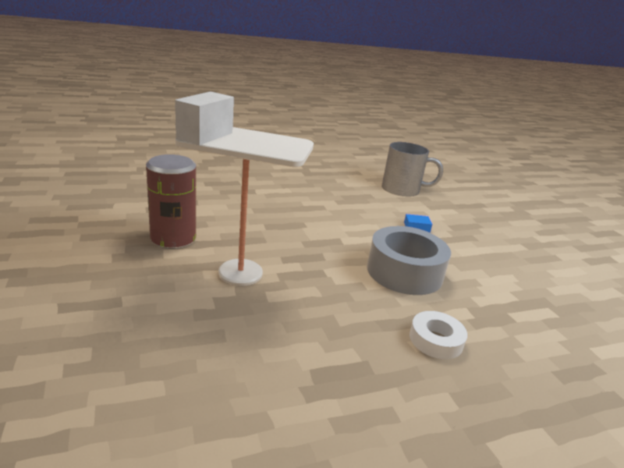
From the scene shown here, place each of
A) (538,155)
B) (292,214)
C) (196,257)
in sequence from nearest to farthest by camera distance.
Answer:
(196,257) < (292,214) < (538,155)

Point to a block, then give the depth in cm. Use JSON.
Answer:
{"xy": [418, 222], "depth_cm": 80.2}

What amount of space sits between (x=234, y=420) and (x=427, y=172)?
81.1 cm

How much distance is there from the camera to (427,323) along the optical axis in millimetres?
558

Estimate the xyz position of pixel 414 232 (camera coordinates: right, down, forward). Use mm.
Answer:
(154, -3, 700)

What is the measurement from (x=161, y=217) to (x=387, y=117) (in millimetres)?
1062

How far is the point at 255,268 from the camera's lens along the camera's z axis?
635 mm

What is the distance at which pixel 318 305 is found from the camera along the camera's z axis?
592mm

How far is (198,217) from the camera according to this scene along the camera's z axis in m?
0.765

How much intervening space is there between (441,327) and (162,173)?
40.5 centimetres

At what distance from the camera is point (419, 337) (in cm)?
53.5

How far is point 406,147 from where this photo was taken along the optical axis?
976mm

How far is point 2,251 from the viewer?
617 mm

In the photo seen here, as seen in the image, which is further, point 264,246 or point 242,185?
point 264,246

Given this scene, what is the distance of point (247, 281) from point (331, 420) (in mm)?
228

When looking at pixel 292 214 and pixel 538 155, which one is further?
pixel 538 155

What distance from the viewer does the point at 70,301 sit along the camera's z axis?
0.544m

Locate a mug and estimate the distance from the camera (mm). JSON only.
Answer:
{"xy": [408, 169], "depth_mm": 918}

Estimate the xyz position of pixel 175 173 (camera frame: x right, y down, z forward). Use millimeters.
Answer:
(-180, -80, 614)
